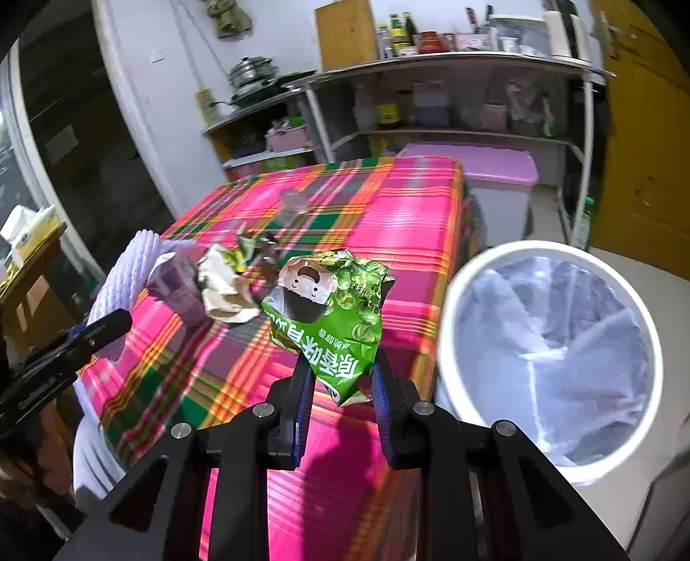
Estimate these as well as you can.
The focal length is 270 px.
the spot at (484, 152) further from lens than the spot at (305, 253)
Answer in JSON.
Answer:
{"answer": true}
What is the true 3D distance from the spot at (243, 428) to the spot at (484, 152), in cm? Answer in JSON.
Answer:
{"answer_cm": 113.6}
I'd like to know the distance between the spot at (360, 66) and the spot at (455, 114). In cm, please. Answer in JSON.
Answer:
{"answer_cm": 48.0}
